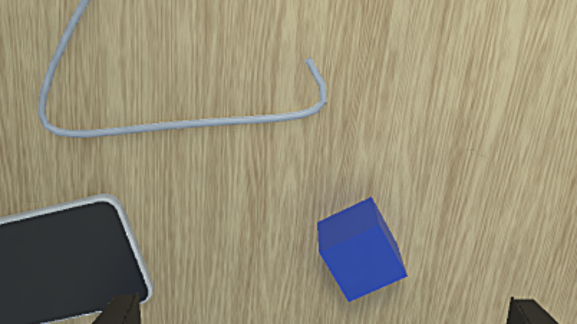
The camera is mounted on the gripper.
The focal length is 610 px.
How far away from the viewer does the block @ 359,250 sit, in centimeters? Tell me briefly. In camera coordinates, the block @ 359,250 has a depth of 33.3 cm.
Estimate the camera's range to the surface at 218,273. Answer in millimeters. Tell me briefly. The camera is separated from the surface at 218,273 by 382 mm.
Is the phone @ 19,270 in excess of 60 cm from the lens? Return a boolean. False
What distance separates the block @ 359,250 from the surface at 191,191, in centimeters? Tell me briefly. The vector from the block @ 359,250 to the surface at 191,191 has a length of 10.6 cm.
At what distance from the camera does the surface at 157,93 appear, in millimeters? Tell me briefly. From where the picture was taken, the surface at 157,93 is about 341 mm away.
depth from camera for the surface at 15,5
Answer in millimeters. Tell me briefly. From the viewpoint of this photo, the surface at 15,5 is 324 mm away.
